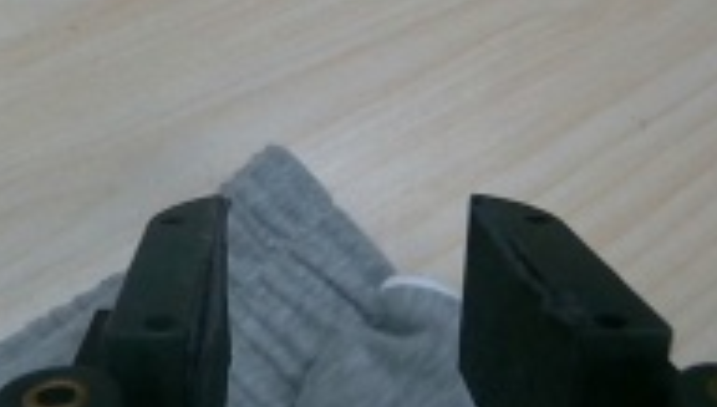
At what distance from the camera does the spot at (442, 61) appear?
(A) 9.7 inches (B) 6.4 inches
A
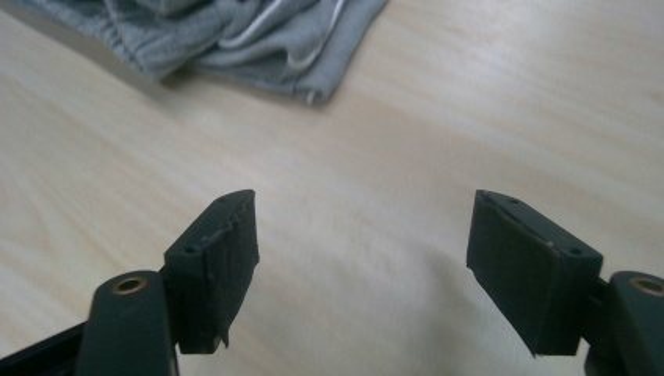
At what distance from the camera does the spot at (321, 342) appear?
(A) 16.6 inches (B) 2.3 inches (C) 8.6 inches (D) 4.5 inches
D
